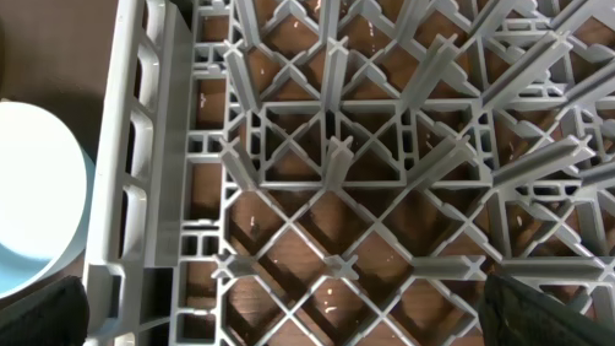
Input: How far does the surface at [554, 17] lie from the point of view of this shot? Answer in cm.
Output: 28.4 centimeters
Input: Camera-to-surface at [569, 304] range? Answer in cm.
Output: 24.8 centimeters
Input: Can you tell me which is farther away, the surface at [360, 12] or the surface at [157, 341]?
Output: the surface at [360, 12]
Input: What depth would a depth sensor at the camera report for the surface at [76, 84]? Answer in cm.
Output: 28.6 centimeters
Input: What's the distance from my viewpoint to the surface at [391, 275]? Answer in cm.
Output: 25.6 centimeters
